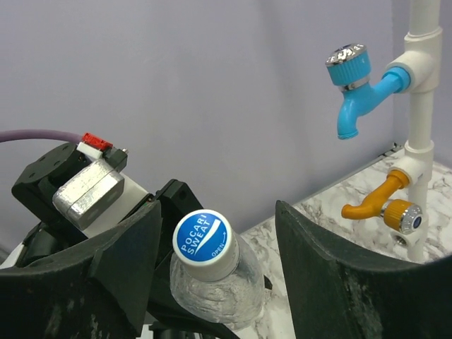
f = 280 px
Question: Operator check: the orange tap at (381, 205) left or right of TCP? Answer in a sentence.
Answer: With respect to the fingers, the orange tap at (381, 205) is located on the right.

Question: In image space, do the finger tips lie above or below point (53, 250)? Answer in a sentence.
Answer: The finger tips appear above point (53, 250) in the 2D image.

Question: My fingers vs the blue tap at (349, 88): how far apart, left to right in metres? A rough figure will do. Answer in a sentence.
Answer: The lateral shift required before the jaws line up with the blue tap at (349, 88) is 0.13 m to the right.

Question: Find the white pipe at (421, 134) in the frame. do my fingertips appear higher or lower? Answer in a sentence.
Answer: The fingertips are lower in the frame.

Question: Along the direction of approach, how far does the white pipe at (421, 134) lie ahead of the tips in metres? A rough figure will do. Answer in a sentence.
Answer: To be level with the white pipe at (421, 134), the gripper must still advance 0.18 m.

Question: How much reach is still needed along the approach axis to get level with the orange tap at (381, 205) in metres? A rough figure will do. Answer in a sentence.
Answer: Along the gripper's pointing direction, the orange tap at (381, 205) lies ahead of the fingertips by 0.11 m.

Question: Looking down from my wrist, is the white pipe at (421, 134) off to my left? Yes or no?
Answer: no

